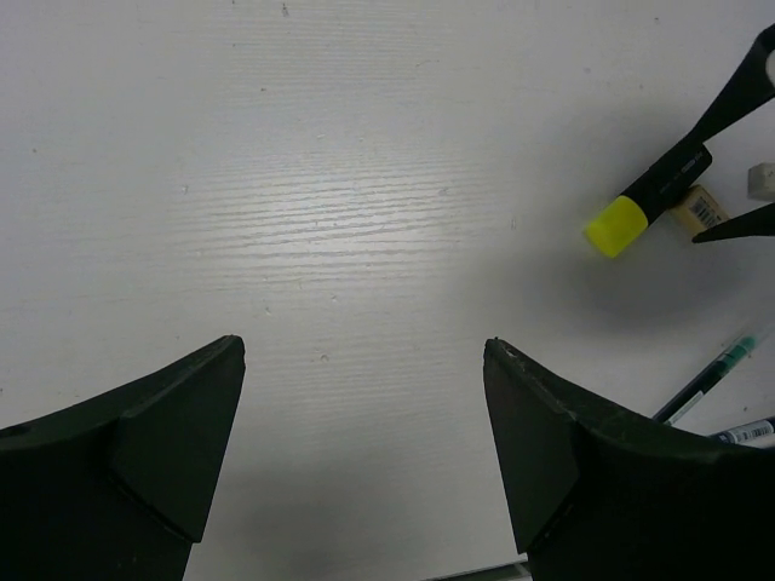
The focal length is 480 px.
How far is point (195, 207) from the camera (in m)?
0.27
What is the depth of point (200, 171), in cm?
27.2
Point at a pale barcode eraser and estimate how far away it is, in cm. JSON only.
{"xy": [698, 212], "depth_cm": 30.5}
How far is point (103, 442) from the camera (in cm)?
7.5
